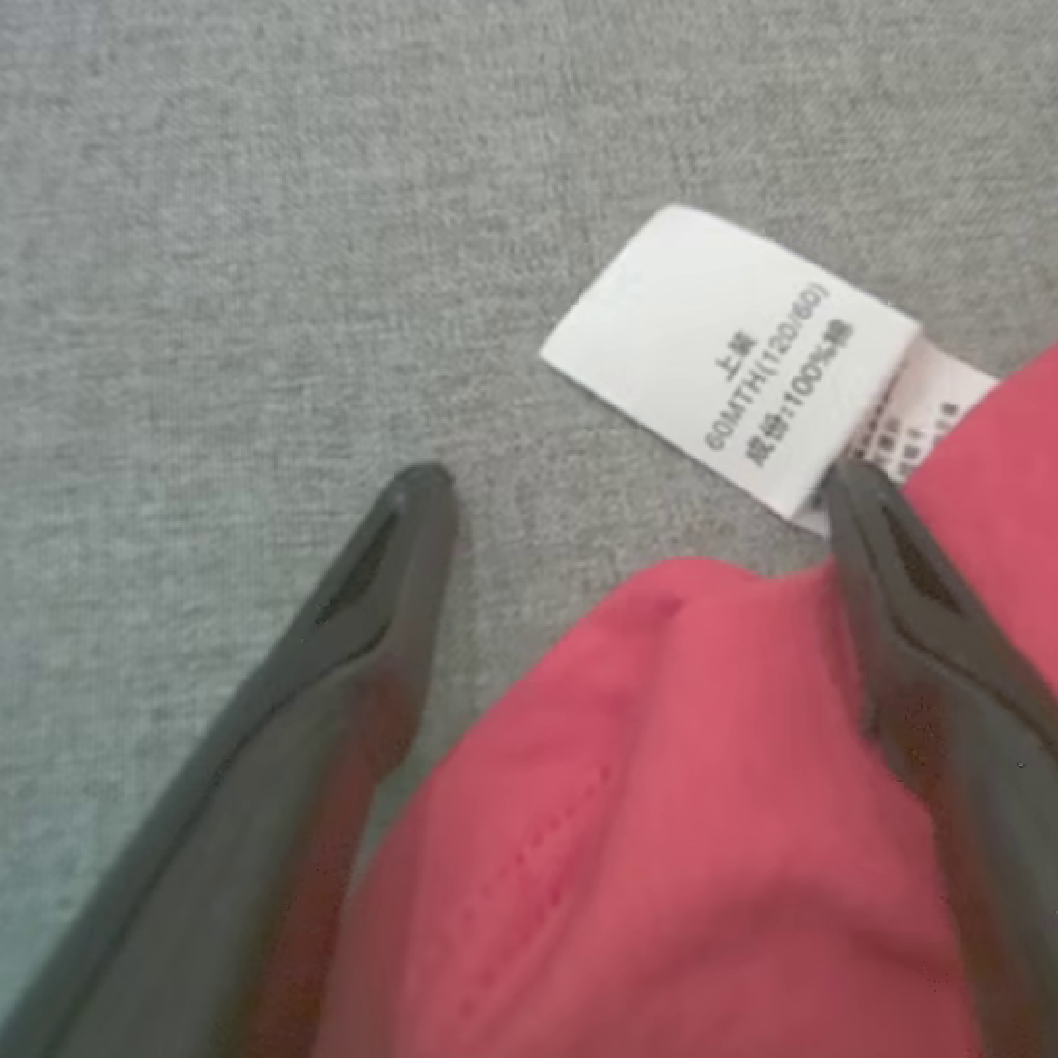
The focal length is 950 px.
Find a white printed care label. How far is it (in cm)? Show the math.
Position in the image: (730, 346)
Edge pixels: (611, 263), (916, 463)
Size in the image = sqrt((916 - 611)^2 + (463 - 263)^2) = 365 px
Physical size ≈ 4.1 cm
Distance = focal length * physical size / size in the image = 950 * 4.1 / 365 = 10.7 cm
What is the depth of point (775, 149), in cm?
11.8
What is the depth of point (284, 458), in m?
0.10
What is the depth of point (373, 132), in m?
0.11
